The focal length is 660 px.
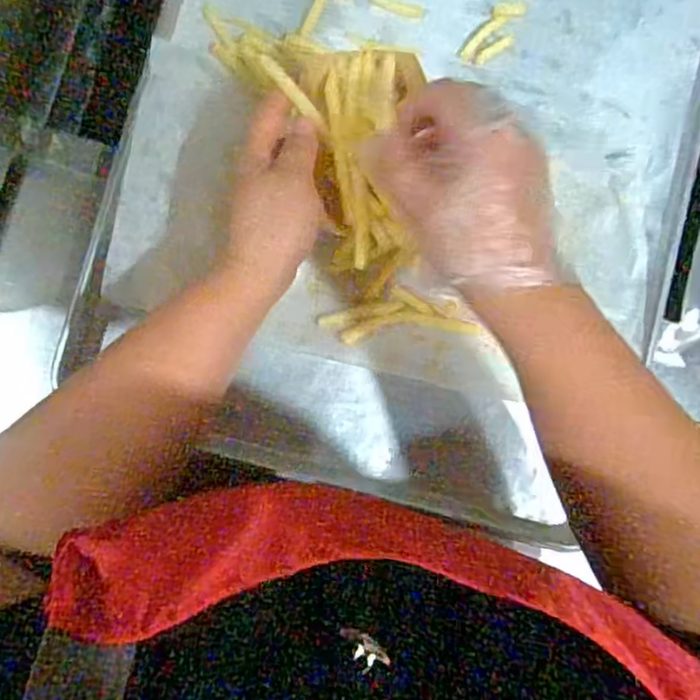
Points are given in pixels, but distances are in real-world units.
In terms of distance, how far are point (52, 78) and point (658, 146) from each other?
0.44m

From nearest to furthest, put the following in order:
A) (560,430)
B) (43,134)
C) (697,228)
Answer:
(560,430) → (43,134) → (697,228)

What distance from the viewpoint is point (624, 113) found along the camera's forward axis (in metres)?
0.50

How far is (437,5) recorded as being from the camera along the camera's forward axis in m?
0.49

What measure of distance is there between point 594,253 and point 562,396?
20.9 centimetres

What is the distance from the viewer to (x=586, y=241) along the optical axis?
49.5 cm

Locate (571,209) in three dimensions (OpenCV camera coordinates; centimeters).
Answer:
(16.3, -10.6, 49.9)

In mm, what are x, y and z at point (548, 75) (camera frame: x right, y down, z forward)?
(150, -211, 505)

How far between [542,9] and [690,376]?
301 millimetres

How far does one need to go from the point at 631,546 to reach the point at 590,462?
0.04 metres

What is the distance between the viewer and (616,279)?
0.49 meters

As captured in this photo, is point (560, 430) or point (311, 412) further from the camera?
point (311, 412)

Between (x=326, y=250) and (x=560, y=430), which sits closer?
(x=560, y=430)

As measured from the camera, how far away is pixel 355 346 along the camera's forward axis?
0.46 m

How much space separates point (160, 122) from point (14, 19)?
0.11m

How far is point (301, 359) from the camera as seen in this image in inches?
18.25

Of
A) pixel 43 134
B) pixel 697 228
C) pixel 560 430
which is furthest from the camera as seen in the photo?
pixel 697 228

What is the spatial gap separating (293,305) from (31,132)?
0.22 metres

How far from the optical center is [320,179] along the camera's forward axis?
1.289 ft

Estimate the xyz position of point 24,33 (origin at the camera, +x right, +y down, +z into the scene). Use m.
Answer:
(-0.213, -0.208, 0.409)

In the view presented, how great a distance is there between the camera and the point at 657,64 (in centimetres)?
50.1

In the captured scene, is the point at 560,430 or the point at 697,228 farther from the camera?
the point at 697,228

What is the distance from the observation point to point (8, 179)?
1.413 feet
